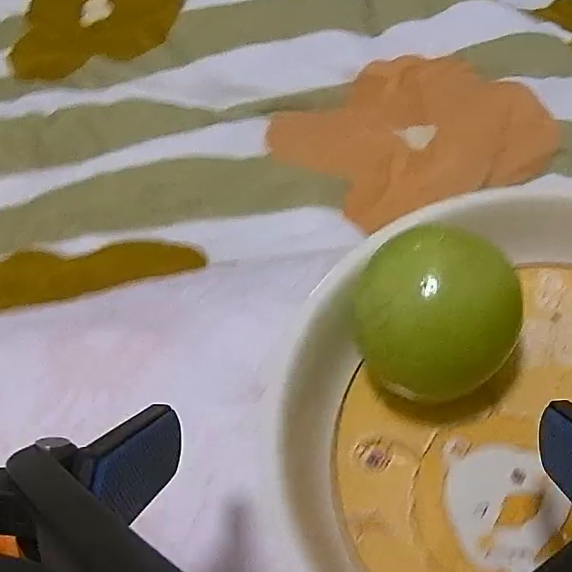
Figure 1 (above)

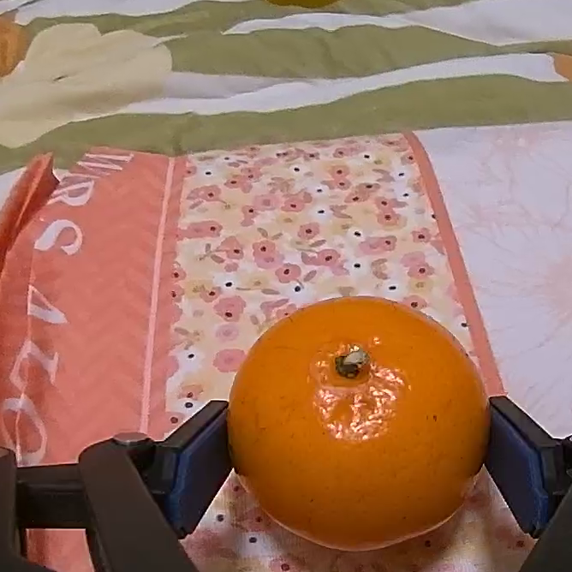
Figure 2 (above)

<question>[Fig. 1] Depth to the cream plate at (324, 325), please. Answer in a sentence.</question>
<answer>Measured from the camera, the cream plate at (324, 325) is 20.7cm away.</answer>
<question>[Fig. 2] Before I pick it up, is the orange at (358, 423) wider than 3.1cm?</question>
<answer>yes</answer>
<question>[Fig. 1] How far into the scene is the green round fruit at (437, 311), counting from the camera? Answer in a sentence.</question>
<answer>The depth at the green round fruit at (437, 311) is 19.2cm.</answer>
